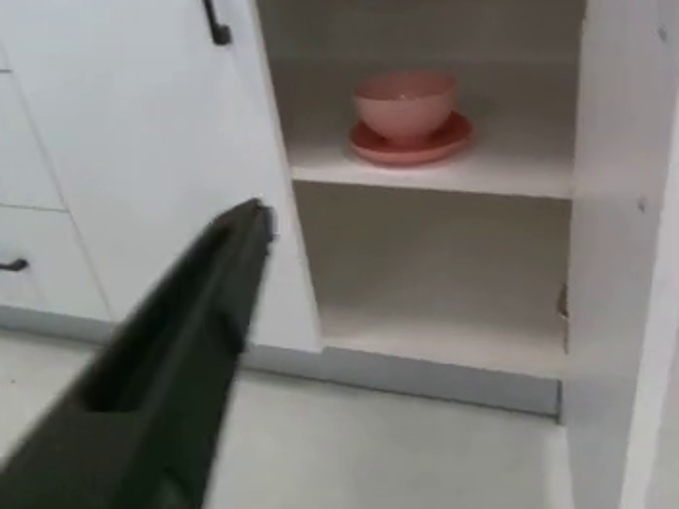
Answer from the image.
Check: the spot at pixel x=53, y=302 nearer than 0.81 m to camera? Answer: Nope.
Need depth of the spot at pixel x=173, y=167 from the camera. Give it in meters. No need to be exact. Answer: 0.92 m.
how far the spot at pixel x=246, y=384 from the spot at pixel x=324, y=382
Give it in meters. No need to be exact. Answer: 0.13 m.
What depth does the camera see the spot at pixel x=246, y=384 at in meters? No need to be exact. Answer: 1.13 m.
i need the depth for the spot at pixel x=198, y=22
Give it in meters. No need to be exact. Answer: 0.77 m.
What's the z-distance of the spot at pixel x=324, y=382 from the camera in meters? No need to be exact. Answer: 1.09 m.
